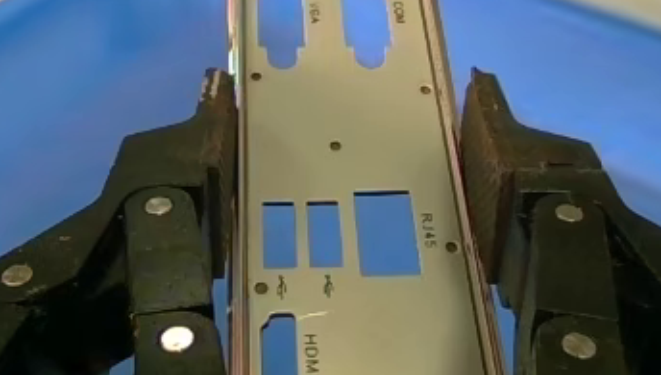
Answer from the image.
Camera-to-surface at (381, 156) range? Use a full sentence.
The range from the camera to the surface at (381, 156) is 16.5 cm.
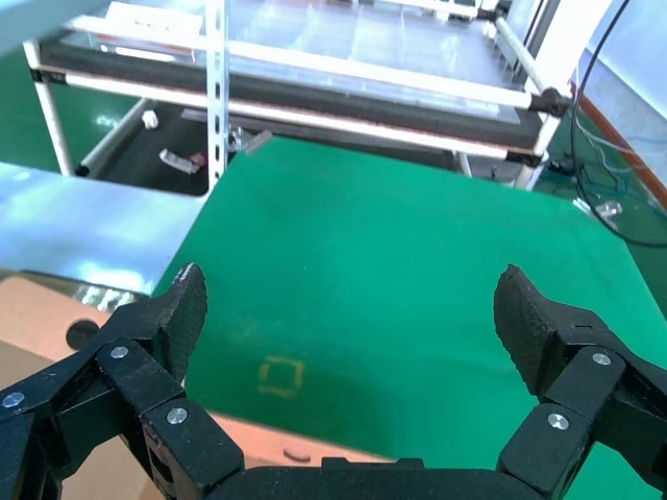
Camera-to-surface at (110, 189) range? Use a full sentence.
The range from the camera to the surface at (110, 189) is 72.8 cm.
